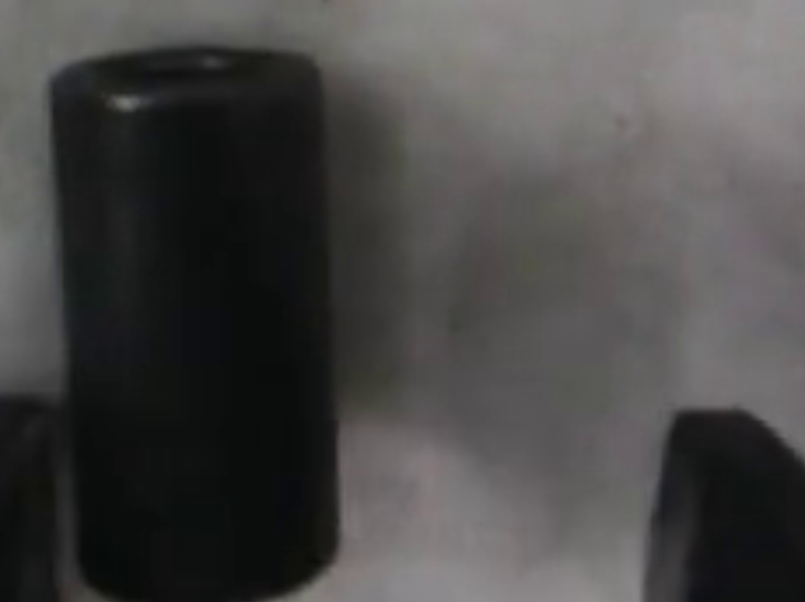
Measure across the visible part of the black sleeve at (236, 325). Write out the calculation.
Physical size ≈ 1.7 cm
Opposite edges: (64, 334), (333, 321)
Size in the image = sqrt((333 - 64)^2 + (334 - 321)^2) = 269 px
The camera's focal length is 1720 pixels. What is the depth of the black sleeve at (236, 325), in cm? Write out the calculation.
Distance from the camera = focal length * physical size / size in the image = 1720 * 1.7 / 269 = 10.9 cm
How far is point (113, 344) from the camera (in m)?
0.105
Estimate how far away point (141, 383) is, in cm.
10.5
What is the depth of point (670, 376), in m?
0.126
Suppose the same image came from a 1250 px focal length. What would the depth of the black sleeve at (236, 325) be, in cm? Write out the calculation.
Distance from the camera = focal length * physical size / size in the image = 1250 * 1.7 / 269 = 7.9 cm
